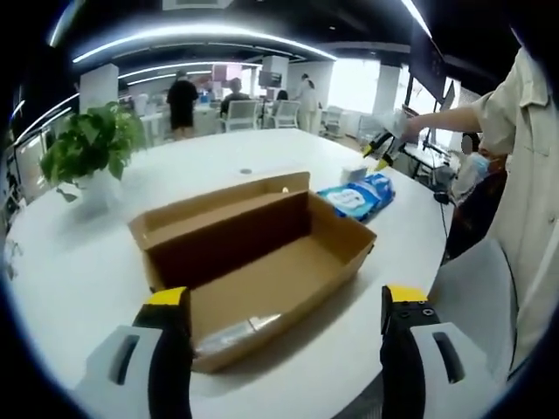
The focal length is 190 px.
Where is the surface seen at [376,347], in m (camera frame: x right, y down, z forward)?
(0.126, 0.198, 0.182)

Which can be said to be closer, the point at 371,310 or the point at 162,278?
the point at 162,278

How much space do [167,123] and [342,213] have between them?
3002 millimetres

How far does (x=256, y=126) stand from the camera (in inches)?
102.45

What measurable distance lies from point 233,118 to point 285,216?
245.2 cm

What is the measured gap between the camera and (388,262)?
323 millimetres

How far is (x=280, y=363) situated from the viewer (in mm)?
167

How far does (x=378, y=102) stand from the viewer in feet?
12.880

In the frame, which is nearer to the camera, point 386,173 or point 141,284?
point 141,284

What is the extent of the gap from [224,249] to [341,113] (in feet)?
16.458

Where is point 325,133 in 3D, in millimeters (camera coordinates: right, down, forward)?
(1026, -1970, 4562)

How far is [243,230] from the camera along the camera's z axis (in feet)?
0.912

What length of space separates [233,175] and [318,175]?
11.12 inches

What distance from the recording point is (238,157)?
27.11 inches

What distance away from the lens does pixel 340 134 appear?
4.637m

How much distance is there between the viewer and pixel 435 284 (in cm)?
28.0

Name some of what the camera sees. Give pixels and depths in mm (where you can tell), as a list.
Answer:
- potted plant (87, 144)
- white counter (79, 253)
- shoe box (253, 253): 309 mm
